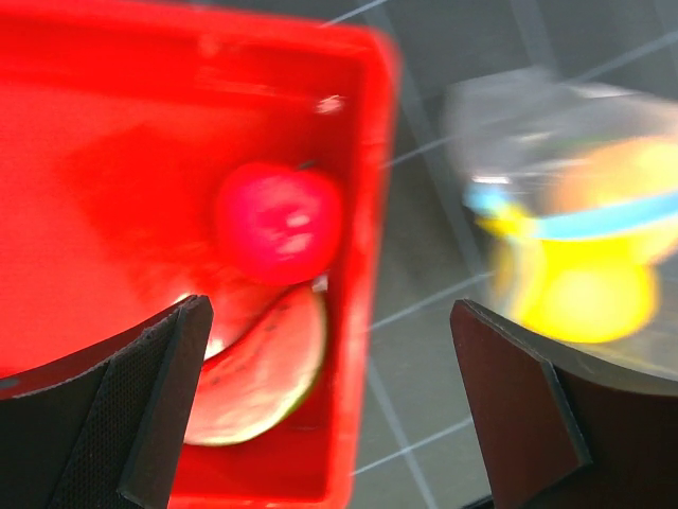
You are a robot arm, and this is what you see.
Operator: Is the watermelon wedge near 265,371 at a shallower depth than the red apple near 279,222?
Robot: no
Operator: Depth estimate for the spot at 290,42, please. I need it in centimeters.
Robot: approx. 22.0 cm
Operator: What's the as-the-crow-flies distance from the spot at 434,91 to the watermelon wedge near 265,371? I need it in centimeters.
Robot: approx. 23.6 cm
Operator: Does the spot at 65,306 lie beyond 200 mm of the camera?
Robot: yes
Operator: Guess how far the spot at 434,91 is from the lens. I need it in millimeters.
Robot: approx. 306 mm
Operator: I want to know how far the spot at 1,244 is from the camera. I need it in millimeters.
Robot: approx. 298 mm
